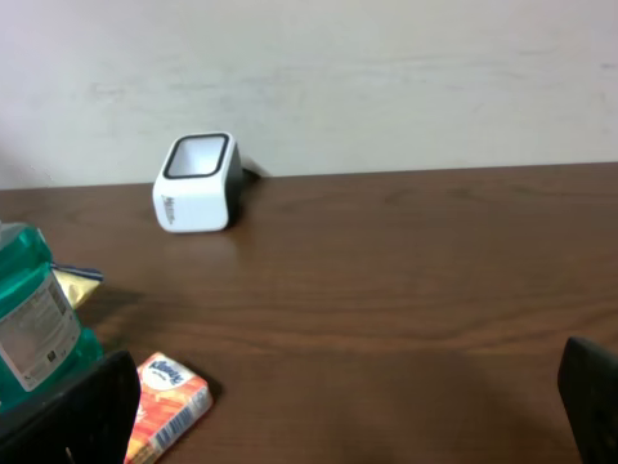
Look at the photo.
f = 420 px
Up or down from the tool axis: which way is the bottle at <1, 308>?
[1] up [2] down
[2]
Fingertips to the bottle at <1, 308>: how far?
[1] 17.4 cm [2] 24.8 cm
[2]
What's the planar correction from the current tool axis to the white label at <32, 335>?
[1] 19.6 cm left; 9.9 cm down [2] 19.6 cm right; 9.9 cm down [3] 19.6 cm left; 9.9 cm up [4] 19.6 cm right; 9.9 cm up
[1]
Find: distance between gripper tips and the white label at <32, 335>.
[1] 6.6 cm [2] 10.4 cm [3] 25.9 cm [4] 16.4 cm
[3]
